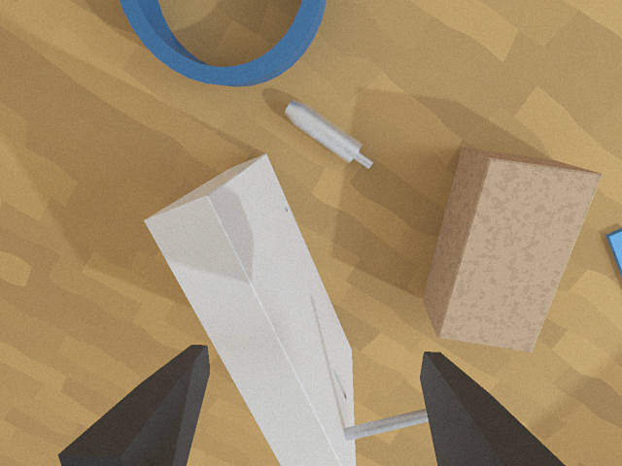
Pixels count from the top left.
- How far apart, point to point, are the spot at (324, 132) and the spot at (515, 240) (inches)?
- about 4.0 inches
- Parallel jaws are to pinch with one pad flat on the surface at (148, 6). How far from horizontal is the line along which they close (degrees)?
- about 0 deg
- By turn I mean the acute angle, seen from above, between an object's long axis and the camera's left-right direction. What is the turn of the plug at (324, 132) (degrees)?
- about 34 deg
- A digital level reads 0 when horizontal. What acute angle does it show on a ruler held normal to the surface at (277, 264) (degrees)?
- about 0 deg
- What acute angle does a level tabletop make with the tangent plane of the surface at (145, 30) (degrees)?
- about 1 deg
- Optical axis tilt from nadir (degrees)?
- about 20 deg
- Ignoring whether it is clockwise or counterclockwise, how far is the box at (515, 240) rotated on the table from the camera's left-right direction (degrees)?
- about 83 deg
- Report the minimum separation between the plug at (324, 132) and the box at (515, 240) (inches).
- about 1.7 inches
